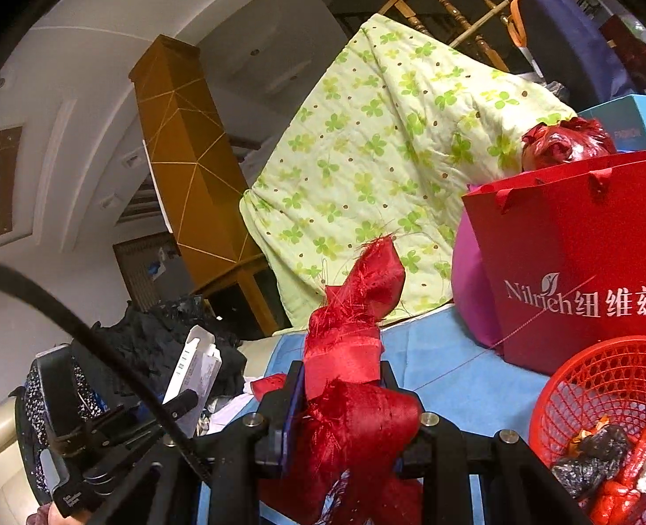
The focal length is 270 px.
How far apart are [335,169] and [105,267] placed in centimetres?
427.3

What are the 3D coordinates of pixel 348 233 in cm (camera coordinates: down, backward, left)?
(-12.7, -119.5, -11.2)

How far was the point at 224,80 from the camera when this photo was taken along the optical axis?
2253mm

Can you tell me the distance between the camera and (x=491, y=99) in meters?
0.52

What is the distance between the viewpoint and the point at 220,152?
4.648 feet

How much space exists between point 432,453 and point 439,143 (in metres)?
0.88

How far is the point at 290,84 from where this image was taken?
2933mm

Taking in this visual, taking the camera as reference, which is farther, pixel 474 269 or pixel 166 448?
pixel 474 269

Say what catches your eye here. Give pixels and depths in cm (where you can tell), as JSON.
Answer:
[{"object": "frayed red ribbon", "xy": [355, 320], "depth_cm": 10.3}, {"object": "red mesh basket", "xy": [567, 382]}]

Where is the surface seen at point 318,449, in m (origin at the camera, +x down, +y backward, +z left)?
(0.064, -0.078, 0.002)

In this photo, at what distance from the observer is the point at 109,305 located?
3.27 meters

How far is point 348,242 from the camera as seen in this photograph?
1191 millimetres

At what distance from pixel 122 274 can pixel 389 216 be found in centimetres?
443.5

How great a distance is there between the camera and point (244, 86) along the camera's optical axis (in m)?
2.54

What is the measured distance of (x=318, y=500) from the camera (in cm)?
7.3

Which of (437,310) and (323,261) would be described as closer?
(437,310)

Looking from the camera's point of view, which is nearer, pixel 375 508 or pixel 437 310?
pixel 375 508

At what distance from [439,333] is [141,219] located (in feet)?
16.92
